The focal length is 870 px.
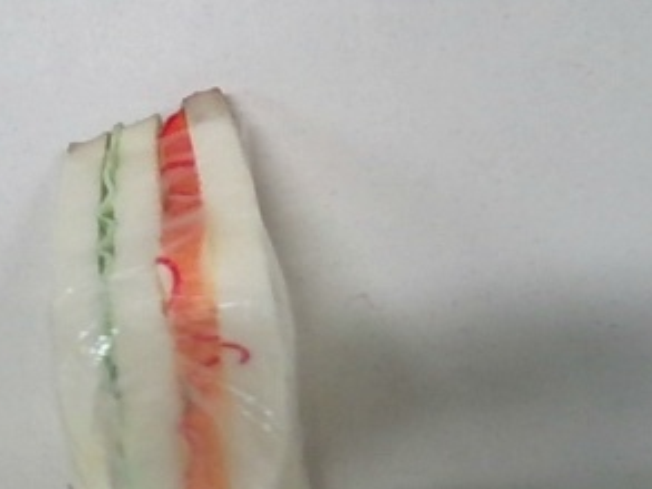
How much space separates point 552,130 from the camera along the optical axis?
0.238 metres

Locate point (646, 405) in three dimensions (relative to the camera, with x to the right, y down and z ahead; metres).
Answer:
(0.088, 0.045, 0.242)

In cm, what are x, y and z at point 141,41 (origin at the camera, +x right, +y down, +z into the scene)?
(-5.1, -5.5, 23.6)

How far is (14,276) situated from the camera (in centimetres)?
23.8

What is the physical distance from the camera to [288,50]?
0.236 m

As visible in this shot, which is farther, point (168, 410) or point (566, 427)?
point (566, 427)

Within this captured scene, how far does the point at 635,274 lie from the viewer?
0.240 m

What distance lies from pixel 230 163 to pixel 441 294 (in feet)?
0.228

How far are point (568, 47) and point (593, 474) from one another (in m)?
0.116

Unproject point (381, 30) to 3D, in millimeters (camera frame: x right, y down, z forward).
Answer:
(14, -57, 236)

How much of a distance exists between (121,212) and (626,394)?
0.145m

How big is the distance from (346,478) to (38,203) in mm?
116

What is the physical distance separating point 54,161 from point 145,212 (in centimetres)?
4.6

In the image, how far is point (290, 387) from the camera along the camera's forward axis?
0.176 meters

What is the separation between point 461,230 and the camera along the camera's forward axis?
239 millimetres

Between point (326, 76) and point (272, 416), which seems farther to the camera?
point (326, 76)

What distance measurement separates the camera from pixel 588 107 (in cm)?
23.8

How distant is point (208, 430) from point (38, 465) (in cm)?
10.3

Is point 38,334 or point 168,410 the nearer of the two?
point 168,410

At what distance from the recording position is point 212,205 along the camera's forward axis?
204 mm

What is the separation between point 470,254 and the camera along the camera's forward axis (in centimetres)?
23.9
